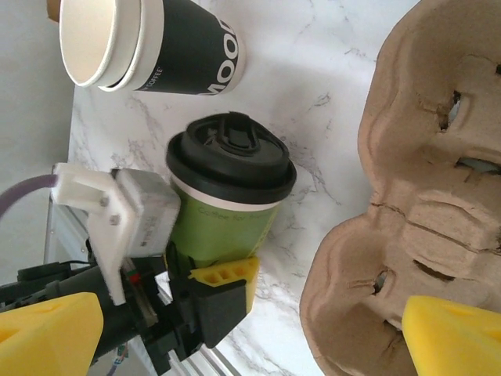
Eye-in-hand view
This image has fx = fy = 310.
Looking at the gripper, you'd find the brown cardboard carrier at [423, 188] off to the right in this shot.
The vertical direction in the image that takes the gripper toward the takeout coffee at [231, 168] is up.
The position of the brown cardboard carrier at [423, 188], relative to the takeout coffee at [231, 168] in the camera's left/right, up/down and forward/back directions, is 3.6 inches to the right, 0.4 inches down and 1.0 inches back.
